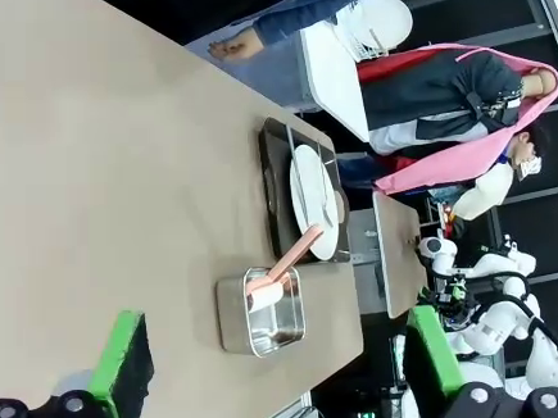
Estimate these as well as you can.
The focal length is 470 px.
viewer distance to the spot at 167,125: 0.615 metres.
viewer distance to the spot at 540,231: 4.235 metres.
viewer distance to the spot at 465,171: 1.995 metres.
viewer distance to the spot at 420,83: 1.885 metres.
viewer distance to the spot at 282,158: 0.927 metres.
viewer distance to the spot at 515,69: 1.797 metres.
